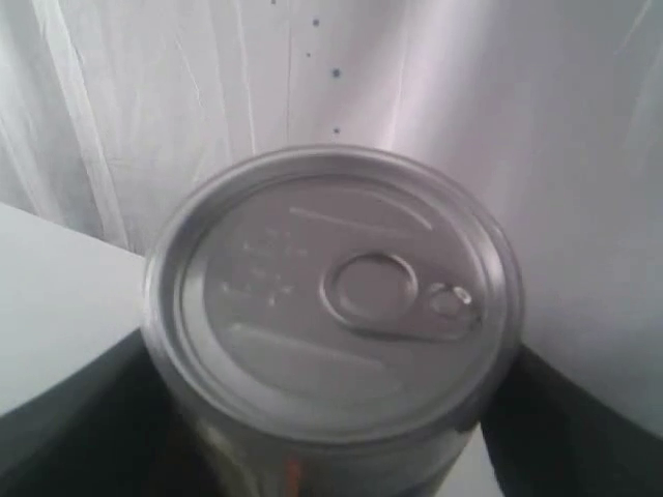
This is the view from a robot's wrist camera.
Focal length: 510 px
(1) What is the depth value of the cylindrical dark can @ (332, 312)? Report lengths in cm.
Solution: 9.6 centimetres
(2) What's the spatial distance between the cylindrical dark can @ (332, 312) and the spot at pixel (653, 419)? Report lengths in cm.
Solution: 78.2 centimetres
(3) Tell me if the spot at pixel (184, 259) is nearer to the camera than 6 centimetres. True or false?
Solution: False
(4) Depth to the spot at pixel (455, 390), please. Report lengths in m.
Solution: 0.090 metres
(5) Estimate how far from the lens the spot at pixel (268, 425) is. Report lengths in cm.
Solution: 9.0 centimetres
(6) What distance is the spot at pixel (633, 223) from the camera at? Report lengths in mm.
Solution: 560 millimetres
